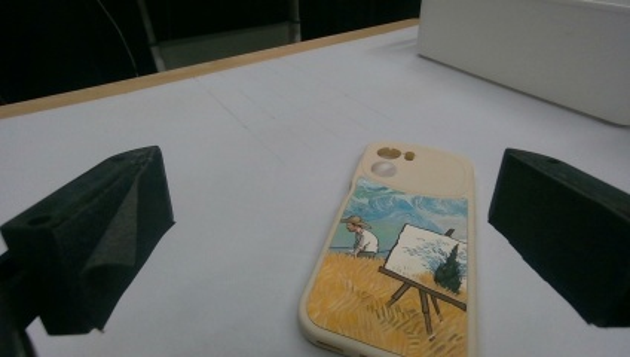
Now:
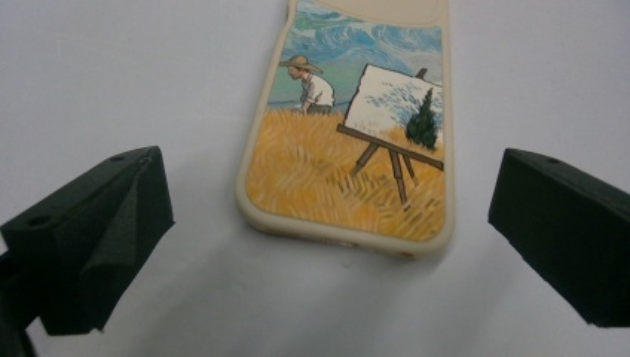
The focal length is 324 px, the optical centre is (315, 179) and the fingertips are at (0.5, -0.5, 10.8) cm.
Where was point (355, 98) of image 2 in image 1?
[394, 248]
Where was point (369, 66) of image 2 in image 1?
[407, 225]
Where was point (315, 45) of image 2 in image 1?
[368, 209]
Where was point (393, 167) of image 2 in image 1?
[421, 303]
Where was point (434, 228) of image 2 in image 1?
out of view
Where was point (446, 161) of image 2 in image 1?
[469, 303]
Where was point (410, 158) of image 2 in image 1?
[437, 298]
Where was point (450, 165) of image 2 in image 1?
[473, 308]
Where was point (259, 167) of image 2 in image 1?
[317, 292]
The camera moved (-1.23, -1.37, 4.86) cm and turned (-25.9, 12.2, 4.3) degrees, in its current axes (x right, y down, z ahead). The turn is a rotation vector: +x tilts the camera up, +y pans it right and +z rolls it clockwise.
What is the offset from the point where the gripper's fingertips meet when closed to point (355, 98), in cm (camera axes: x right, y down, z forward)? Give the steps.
Same point in image 1: (394, 248)
Lens distortion: small
Corrected for the turn = (394, 248) rotated by (25.9, -12.2, -4.3) degrees = (322, 95)
Shift in x = 322 - 355 = -33 px
Pixels from centre = 322 - 315 = 7 px
Depth = (focal length * move right - pixels from centre * move ahead) / shift = (324 * (-1.23) - 7 * 4.86) / (-33) = (-398.52 - 34.02) / (-33) = -432.54 / (-33) = 13.1 cm
Right of the camera = (x - centre x) * depth / focal length = (355 - 315) * 13.1 / 324 = 1.6 cm
Down from the camera = (y - centre y) * depth / focal length = (98 - 179) * 13.1 / 324 = -3.3 cm
From the fingertips = (right, down, depth) - fingertips = (1.6, -3.3, 13.1) - (0.5, -0.5, 10.8) = (1.1, -2.8, 2.3) cm
Is that point where the fingertips would close? no
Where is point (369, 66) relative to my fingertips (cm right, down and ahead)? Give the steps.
Same point in image 1: (407, 225)
Lens distortion: small
Corrected for the turn = (407, 225) rotated by (25.9, -12.2, -4.3) degrees = (334, 71)
Shift in x = 334 - 369 = -35 px
Pixels from centre = 334 - 315 = 19 px
Depth = (focal length * move right - pixels from centre * move ahead) / shift = (324 * (-1.23) - 19 * 4.86) / (-35) = (-398.52 - 92.34) / (-35) = -490.86 / (-35) = 14.0 cm
Right of the camera = (x - centre x) * depth / focal length = (369 - 315) * 14.0 / 324 = 2.3 cm
Down from the camera = (y - centre y) * depth / focal length = (66 - 179) * 14.0 / 324 = -4.9 cm
From the fingertips = (right, down, depth) - fingertips = (2.3, -4.9, 14.0) - (0.5, -0.5, 10.8) = (1.8, -4.4, 3.2) cm
Is that point where the fingertips would close? no
